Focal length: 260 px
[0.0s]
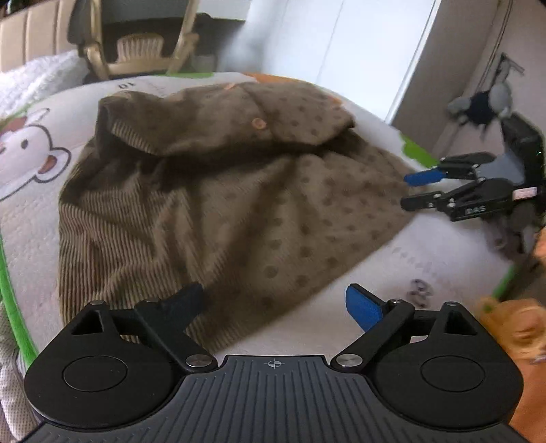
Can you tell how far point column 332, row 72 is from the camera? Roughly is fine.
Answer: 864 millimeters
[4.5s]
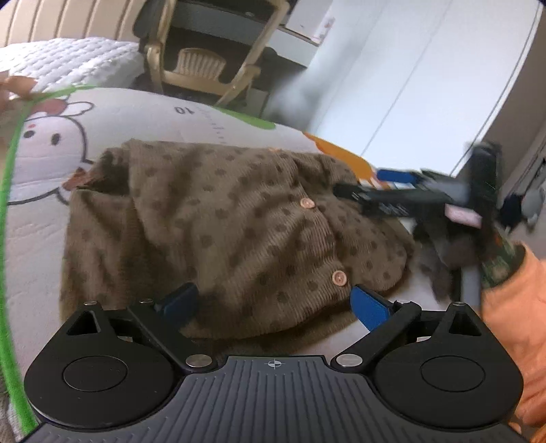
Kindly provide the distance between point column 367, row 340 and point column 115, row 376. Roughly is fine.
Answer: 73 millimeters
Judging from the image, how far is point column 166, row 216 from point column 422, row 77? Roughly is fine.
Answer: 1014 millimeters
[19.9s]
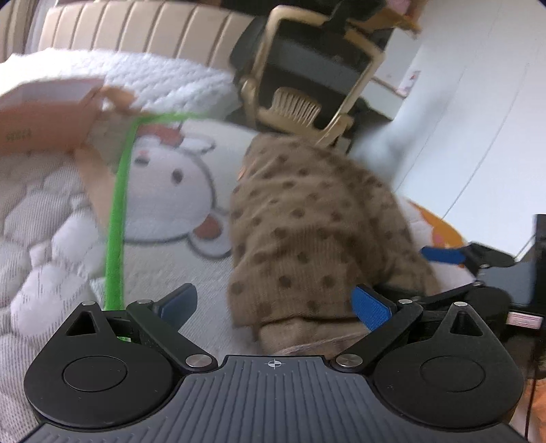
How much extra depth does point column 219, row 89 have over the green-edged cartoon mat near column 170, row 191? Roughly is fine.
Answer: 450 millimeters
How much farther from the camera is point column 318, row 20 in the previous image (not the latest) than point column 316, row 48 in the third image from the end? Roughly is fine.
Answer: 271 millimeters
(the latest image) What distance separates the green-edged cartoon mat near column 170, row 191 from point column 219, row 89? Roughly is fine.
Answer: 601 millimeters
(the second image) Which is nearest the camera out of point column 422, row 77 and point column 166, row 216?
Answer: Point column 166, row 216
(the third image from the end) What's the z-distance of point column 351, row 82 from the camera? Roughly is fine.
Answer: 807 millimeters
